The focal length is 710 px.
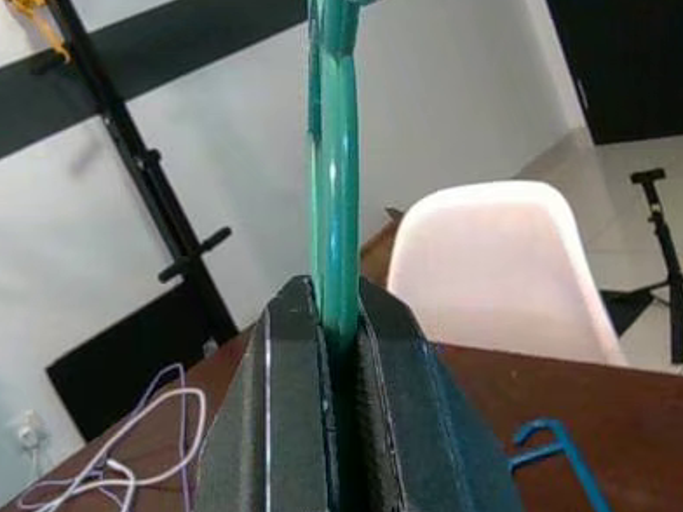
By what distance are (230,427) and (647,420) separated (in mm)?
481

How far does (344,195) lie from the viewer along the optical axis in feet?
0.293

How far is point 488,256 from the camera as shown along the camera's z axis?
78.7 cm

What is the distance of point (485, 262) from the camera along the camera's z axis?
0.790m

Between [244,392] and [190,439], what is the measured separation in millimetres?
706

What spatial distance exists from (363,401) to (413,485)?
0.014m

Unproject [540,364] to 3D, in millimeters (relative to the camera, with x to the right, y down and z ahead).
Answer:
(166, 90, 618)

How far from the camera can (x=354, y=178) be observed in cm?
9.0

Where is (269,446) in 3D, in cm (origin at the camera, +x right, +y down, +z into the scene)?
(-0.7, 1.9, 7.1)

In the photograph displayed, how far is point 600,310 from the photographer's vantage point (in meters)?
0.716

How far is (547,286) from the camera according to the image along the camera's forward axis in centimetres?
73.8

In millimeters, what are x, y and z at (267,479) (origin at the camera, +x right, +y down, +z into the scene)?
(-7, 21, 68)

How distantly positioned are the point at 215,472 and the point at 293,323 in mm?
21

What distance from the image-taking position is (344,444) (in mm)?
85

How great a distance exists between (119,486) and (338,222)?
70.3 centimetres

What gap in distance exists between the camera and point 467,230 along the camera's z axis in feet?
2.648

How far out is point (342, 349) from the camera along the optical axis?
89mm
